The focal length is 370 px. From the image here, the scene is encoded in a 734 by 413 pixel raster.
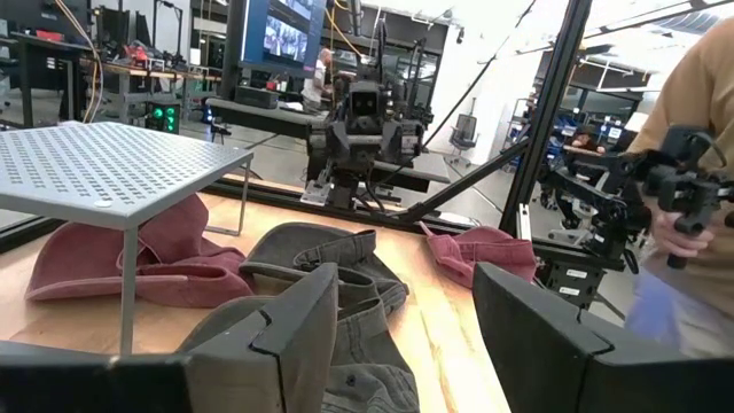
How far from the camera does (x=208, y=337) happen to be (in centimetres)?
32.5

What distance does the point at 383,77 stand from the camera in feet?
2.060

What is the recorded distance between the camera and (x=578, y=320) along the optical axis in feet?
0.227

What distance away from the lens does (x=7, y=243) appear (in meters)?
0.430

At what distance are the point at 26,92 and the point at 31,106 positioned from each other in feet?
0.409

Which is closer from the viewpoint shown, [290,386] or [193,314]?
[290,386]

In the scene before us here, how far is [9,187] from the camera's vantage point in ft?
0.855

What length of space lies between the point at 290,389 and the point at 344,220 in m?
0.719

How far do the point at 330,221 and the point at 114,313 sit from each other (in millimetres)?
437

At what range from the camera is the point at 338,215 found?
782 mm

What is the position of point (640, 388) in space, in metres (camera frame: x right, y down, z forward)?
(0.036, 0.023, 0.048)

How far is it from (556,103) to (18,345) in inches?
33.21

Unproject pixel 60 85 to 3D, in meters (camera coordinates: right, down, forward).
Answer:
(-3.064, -1.236, 3.634)

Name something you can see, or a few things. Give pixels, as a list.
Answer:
- grey hats (333, 258)

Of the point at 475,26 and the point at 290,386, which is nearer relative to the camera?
the point at 290,386

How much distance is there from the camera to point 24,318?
0.331 metres

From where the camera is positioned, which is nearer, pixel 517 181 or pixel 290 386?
pixel 290 386

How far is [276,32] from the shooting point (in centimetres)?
117.2
